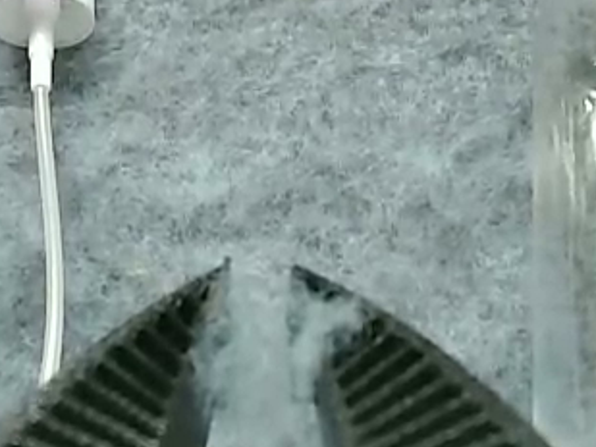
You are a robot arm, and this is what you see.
Please report the distance between the lens and pixel (230, 110). Give it in mm. A rough figure will do. Format: JSON Answer: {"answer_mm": 191}
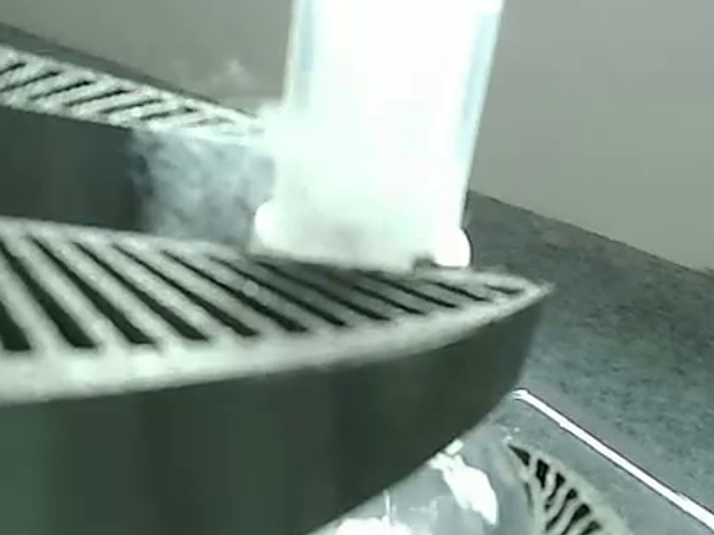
Please report the distance between the lens and pixel (32, 413). Give it in mm. A rough figure will do. Format: JSON Answer: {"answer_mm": 47}
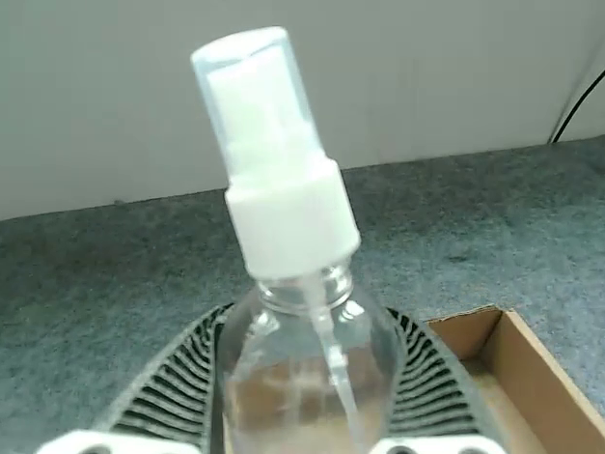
Please report the distance between the lens and pixel (468, 241). Give it in mm. A rough figure will do. Format: JSON Answer: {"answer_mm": 329}
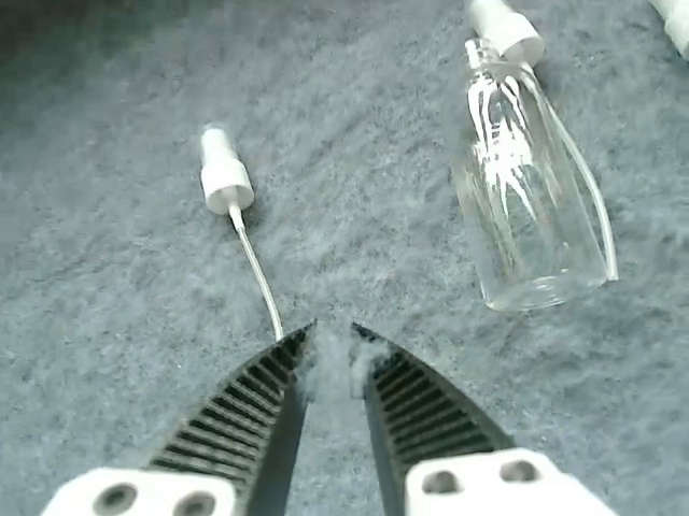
Please report the distance between the lens and pixel (171, 337). Give it in mm. A rough figure will do. Format: JSON Answer: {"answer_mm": 232}
